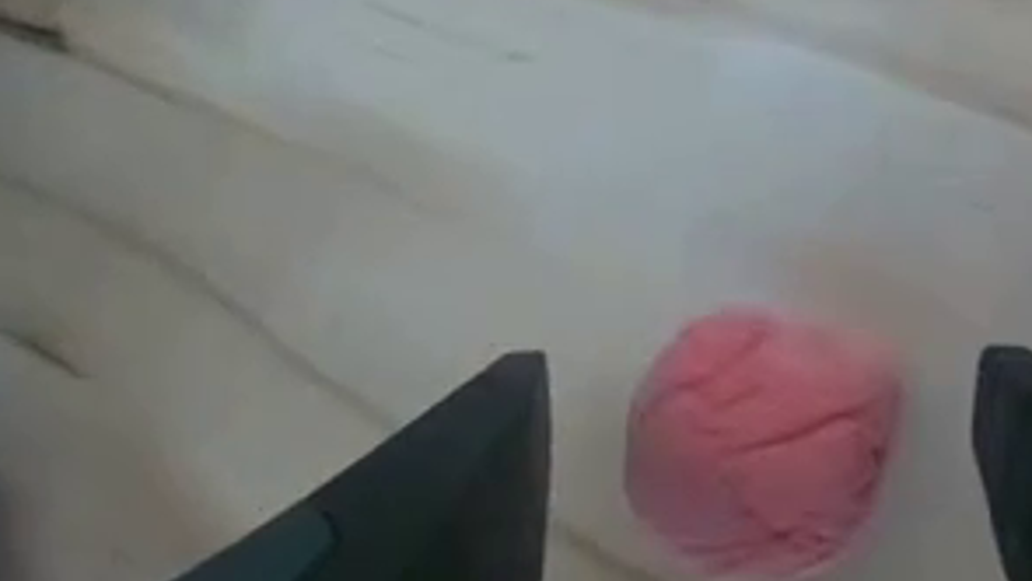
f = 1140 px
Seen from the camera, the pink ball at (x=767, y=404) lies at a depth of 12 cm.
